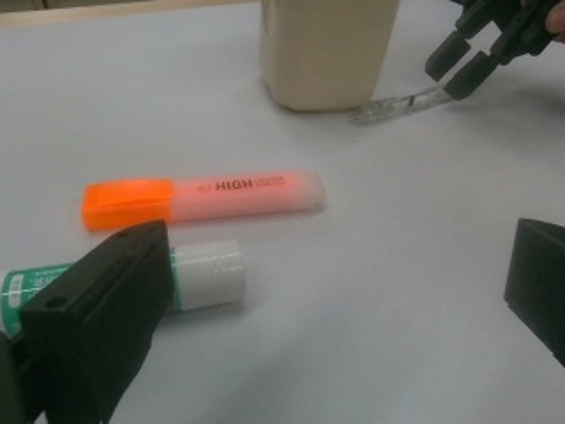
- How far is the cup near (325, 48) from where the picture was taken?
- It's about 25.0 centimeters away.
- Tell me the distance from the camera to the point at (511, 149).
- It's 28.8 centimeters away.
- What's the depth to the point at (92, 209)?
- Estimated at 18.4 centimeters.
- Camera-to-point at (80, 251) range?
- Approximately 18.2 centimeters.
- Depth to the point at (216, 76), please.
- Close to 31.8 centimeters.
